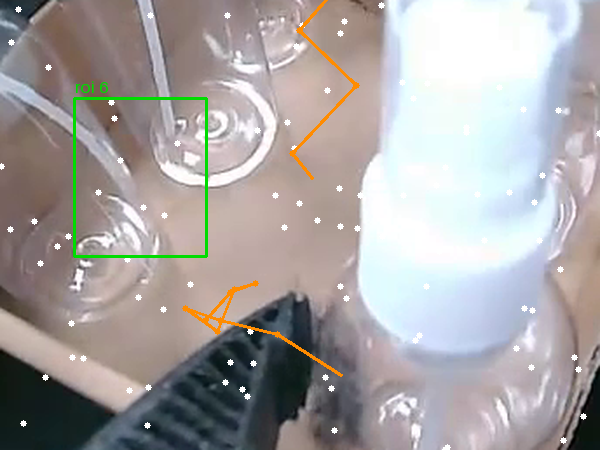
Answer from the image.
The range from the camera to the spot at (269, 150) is 23.6 cm.
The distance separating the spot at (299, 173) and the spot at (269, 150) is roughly 1.2 cm.
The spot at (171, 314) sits 22.0 cm from the camera.
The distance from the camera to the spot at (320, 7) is 25.1 cm.
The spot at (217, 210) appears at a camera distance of 23.1 cm.
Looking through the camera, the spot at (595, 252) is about 20.8 cm away.
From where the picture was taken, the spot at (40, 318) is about 22.4 cm away.
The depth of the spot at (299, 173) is 23.3 cm.
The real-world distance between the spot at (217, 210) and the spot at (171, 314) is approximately 3.2 cm.
